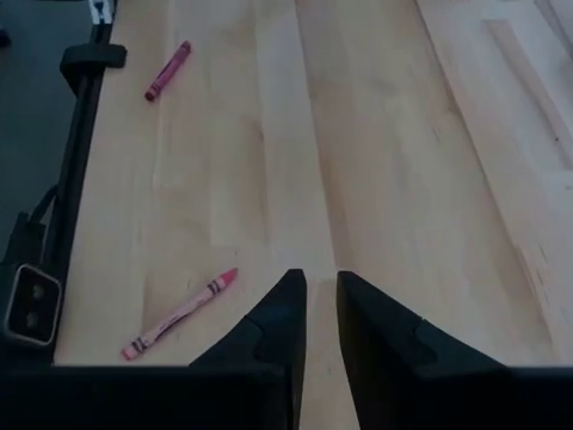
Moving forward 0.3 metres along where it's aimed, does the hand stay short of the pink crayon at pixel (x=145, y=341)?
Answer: no
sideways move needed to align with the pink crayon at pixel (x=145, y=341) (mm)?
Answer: Relative to the jaws, the side-to-side position of the pink crayon at pixel (x=145, y=341) is 105 millimetres to the left.
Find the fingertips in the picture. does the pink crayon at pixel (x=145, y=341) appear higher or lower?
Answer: The pink crayon at pixel (x=145, y=341) is lower in the picture.
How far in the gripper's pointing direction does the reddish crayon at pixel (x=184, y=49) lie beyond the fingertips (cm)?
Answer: Along the gripper's pointing direction, the reddish crayon at pixel (x=184, y=49) lies ahead of the fingertips by 32.5 centimetres.
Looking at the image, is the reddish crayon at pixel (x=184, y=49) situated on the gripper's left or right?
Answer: Relative to the end effector, the reddish crayon at pixel (x=184, y=49) falls on the left.
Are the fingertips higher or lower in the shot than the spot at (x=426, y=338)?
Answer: The fingertips are higher in the shot.
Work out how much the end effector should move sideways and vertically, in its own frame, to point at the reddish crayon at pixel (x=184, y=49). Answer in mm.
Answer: In the tool frame, pointing the fingers straight at the reddish crayon at pixel (x=184, y=49) calls for a shift of 113 millimetres to the left and 77 millimetres up.
